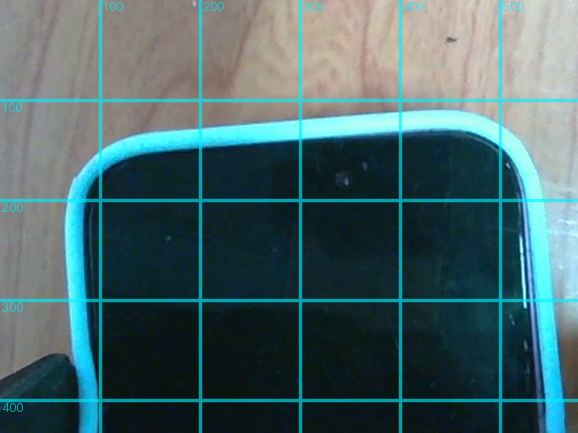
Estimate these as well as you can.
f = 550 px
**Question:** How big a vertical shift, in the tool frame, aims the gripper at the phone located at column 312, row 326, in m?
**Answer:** On the wrist cam picture, the phone located at column 312, row 326 is away from where the fingers aim, vertically, by 0.015 m up.

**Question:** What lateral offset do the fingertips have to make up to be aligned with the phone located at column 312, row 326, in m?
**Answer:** For the fingers to line up with the phone located at column 312, row 326, the hand should shift 0.005 m to the left.

